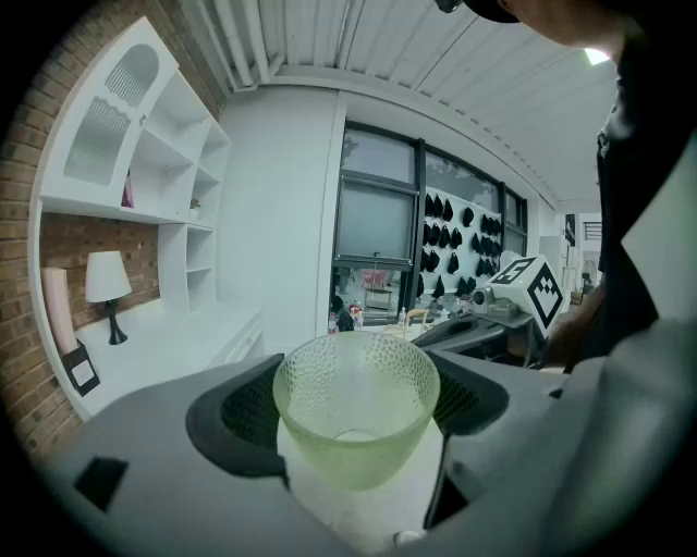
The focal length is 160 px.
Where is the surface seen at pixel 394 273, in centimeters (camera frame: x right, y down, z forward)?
(50.1, -3.6, 181.5)

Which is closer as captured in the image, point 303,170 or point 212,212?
point 212,212

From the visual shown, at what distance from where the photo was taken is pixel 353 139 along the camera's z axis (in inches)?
57.23

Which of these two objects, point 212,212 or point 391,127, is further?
point 391,127

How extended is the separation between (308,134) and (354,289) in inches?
60.26

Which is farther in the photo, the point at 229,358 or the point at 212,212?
the point at 212,212

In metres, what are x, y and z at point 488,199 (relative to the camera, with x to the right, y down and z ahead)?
(2.106, -1.182, 1.931)

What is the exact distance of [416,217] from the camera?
1.626m

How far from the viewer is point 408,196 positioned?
5.371ft

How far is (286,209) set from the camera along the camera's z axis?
1133mm

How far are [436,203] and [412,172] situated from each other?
1.514 feet

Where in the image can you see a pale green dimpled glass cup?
[354, 407]

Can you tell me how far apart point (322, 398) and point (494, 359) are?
17.3 cm

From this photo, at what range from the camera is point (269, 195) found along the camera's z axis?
1.087m

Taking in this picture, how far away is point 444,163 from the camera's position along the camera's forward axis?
1700 mm

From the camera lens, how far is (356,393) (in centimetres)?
9.8

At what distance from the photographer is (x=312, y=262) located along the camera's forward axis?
4.031 feet

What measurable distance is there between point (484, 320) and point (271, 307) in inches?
51.57
